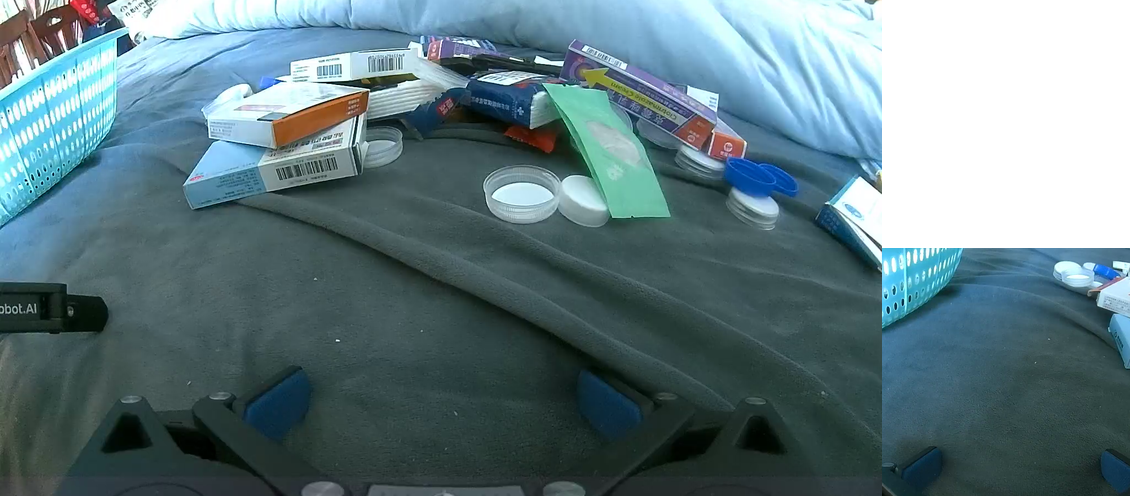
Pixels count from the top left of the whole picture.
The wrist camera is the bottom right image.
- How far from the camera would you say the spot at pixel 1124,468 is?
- Looks like 4.0 inches.
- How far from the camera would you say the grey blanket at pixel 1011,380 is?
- Looks like 6.9 inches.
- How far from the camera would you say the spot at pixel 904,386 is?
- Looks like 6.5 inches.
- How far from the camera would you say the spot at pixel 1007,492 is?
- Looks like 4.7 inches.
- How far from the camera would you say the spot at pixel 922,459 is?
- Looks like 4.4 inches.
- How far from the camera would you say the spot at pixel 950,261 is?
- Looks like 8.5 inches.
